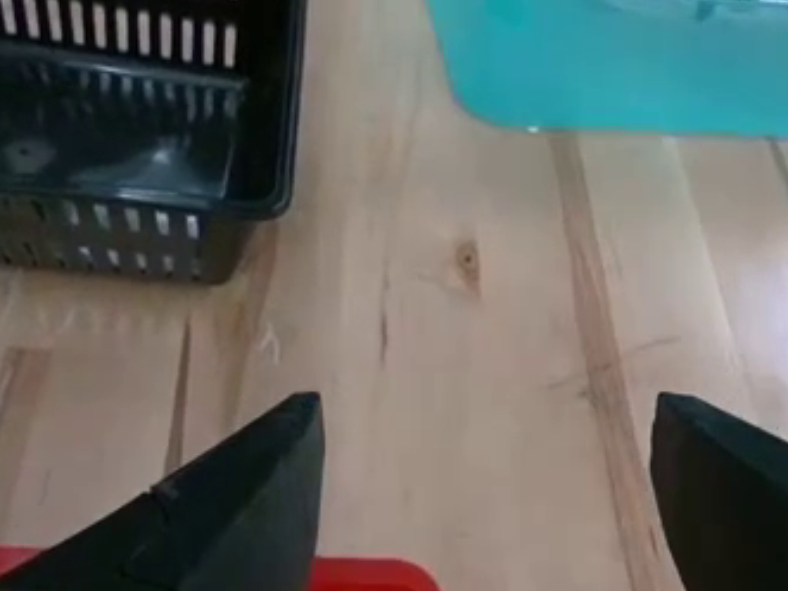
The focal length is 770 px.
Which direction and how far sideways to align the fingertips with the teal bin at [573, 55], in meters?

Right by 0.039 meters.

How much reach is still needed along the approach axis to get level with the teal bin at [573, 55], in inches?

Approximately 7.2 inches.

